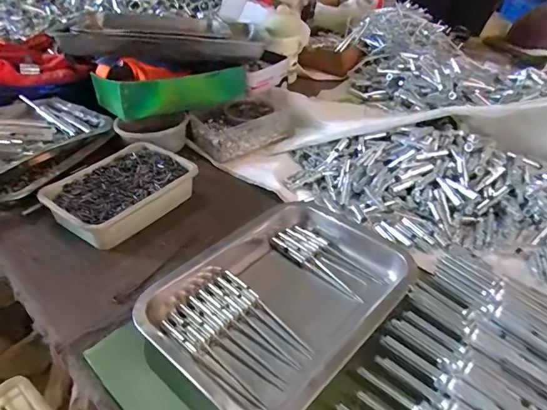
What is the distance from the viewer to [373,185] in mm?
578

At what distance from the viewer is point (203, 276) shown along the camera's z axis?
0.465 m

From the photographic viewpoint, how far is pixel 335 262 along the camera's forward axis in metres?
0.497

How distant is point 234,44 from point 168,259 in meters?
0.343

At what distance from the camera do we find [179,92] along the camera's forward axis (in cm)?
67.9

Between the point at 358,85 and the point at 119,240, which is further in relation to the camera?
the point at 358,85

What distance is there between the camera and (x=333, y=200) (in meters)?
0.588

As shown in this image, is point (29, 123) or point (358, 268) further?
point (29, 123)

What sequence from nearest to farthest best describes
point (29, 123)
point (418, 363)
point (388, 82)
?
point (418, 363)
point (29, 123)
point (388, 82)

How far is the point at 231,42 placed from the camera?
0.652m

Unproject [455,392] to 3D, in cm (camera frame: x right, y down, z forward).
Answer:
(14.8, 15.3, 35.1)

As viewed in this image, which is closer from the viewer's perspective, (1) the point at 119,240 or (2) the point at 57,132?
(1) the point at 119,240

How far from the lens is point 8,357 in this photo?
0.989 meters

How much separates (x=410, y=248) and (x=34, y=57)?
28.19 inches

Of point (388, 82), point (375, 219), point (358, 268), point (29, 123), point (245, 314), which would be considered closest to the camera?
point (245, 314)

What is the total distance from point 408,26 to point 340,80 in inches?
8.10

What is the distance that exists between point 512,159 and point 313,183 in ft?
0.911

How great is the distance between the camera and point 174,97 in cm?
67.9

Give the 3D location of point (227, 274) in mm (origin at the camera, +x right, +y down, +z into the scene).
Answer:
(-51, 77, 477)

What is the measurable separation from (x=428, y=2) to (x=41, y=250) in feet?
4.746

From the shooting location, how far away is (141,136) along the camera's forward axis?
65.3 centimetres

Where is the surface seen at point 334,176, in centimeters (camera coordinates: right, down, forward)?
(8.7, -4.1, 61.7)

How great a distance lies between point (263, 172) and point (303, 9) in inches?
33.19
